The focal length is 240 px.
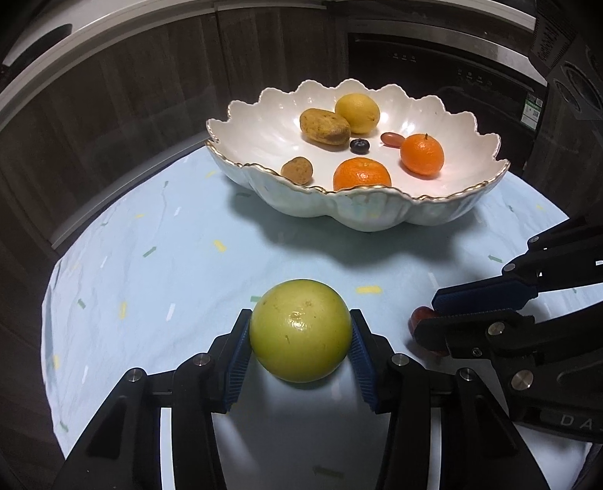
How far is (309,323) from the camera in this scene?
8.4 centimetres

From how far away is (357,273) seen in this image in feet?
0.499

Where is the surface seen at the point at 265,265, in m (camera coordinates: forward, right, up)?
(0.162, -0.025, -0.014)

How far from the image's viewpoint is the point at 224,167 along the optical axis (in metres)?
0.159

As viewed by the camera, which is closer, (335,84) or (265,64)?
(265,64)

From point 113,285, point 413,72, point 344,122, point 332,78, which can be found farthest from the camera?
point 332,78

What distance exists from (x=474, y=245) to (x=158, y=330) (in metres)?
0.247

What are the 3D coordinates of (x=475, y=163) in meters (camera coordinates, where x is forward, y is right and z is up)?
(0.175, 0.169, 0.081)

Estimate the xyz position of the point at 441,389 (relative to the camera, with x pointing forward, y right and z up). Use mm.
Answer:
(59, 48, -48)

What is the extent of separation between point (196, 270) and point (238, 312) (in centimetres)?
5.0

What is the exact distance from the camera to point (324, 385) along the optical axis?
10.7 cm

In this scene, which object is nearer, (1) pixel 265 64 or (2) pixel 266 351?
(2) pixel 266 351

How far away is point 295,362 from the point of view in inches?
3.21

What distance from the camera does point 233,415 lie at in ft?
0.315

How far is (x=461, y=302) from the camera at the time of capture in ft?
0.323

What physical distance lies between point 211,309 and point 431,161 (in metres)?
0.225

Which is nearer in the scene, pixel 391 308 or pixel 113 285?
pixel 391 308

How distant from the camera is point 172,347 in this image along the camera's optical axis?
0.121 metres

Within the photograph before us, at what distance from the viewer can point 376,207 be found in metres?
0.113

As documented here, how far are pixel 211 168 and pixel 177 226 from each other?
9.7 cm

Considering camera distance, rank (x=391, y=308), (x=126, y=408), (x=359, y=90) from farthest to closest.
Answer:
(x=359, y=90) → (x=391, y=308) → (x=126, y=408)

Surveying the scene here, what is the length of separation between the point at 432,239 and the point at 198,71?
0.565m

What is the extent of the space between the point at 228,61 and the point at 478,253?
2.005 feet
